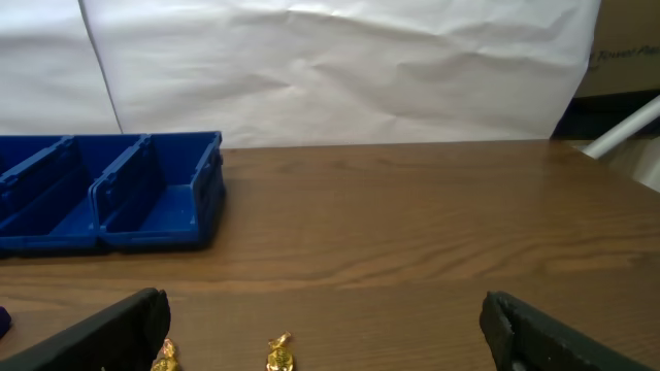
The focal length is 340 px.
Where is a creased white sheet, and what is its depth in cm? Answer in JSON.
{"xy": [340, 71], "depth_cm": 55.4}
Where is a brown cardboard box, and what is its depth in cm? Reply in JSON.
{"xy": [624, 46], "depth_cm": 59.7}
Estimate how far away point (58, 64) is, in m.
0.50
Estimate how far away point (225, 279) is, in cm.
33.2
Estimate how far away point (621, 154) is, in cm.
66.4
